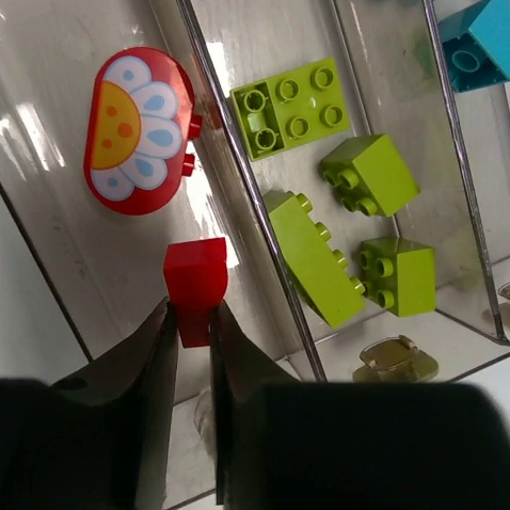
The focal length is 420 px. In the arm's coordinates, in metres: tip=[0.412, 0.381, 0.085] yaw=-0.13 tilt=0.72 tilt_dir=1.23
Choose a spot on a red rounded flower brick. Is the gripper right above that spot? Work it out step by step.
Red rounded flower brick: pixel (138, 130)
Spot straight below the gripper: (195, 306)
Error right in the image ≈ -0.018 m
Error up in the image ≈ 0.063 m
Image right, in the arm's axes = (cos(yaw), sin(yaw)) = (cos(-0.13), sin(-0.13)) = (0.992, -0.130)
Image up, in the arm's axes = (-sin(yaw), cos(yaw)) = (0.130, 0.992)
Move = error right · image right + error up · image up = -0.018 · (0.992, -0.130) + 0.063 · (0.130, 0.992) = (-0.010, 0.065) m
Target = tip + move = (0.412, 0.381) + (-0.010, 0.065) = (0.402, 0.446) m
Length of the move = √((-0.010)² + 0.065²) = 0.066 m
Lined up (within 0.02 m)? 0.066 ≥ 0.02, so no
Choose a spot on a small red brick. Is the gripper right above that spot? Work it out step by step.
Small red brick: pixel (193, 277)
Spot straight below the gripper: (195, 306)
Error right in the image ≈ -0.003 m
Error up in the image ≈ 0.016 m
Image right, in the arm's axes = (cos(yaw), sin(yaw)) = (cos(-0.13), sin(-0.13)) = (0.992, -0.130)
Image up, in the arm's axes = (-sin(yaw), cos(yaw)) = (0.130, 0.992)
Move = error right · image right + error up · image up = -0.003 · (0.992, -0.130) + 0.016 · (0.130, 0.992) = (-0.001, 0.016) m
Target = tip + move = (0.412, 0.381) + (-0.001, 0.016) = (0.411, 0.397) m
Length of the move = √((-0.001)² + 0.016²) = 0.016 m
Lined up (within 0.02 m)? 0.016 < 0.02, so yes
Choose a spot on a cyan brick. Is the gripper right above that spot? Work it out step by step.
Cyan brick: pixel (487, 42)
Spot straight below the gripper: (195, 306)
Error right in the image ≈ 0.127 m
Error up in the image ≈ 0.103 m
Image right, in the arm's axes = (cos(yaw), sin(yaw)) = (cos(-0.13), sin(-0.13)) = (0.992, -0.130)
Image up, in the arm's axes = (-sin(yaw), cos(yaw)) = (0.130, 0.992)
Move = error right · image right + error up · image up = 0.127 · (0.992, -0.130) + 0.103 · (0.130, 0.992) = (0.139, 0.086) m
Target = tip + move = (0.412, 0.381) + (0.139, 0.086) = (0.551, 0.467) m
Length of the move = √(0.139² + 0.086²) = 0.163 m
Lined up (within 0.02 m)? 0.163 ≥ 0.02, so no
